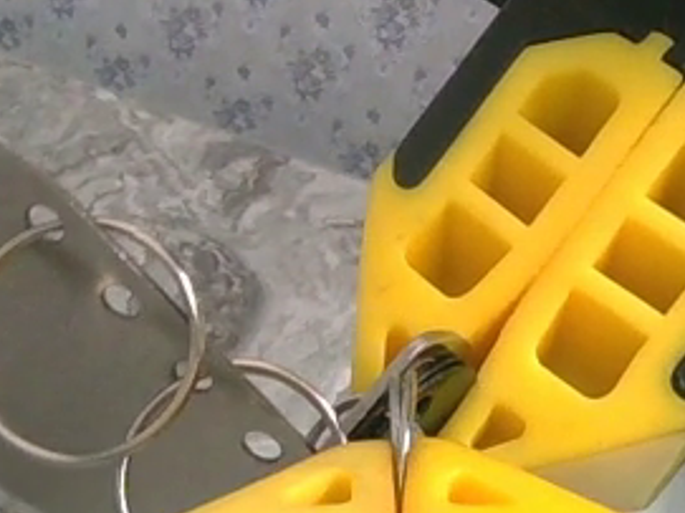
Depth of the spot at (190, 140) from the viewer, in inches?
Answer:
29 in
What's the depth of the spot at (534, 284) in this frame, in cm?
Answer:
12 cm
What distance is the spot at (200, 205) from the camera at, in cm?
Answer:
66 cm
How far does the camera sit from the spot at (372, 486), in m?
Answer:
0.08 m
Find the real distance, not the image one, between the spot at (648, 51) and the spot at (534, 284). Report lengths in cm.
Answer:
3 cm
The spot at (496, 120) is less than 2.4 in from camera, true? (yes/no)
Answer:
no
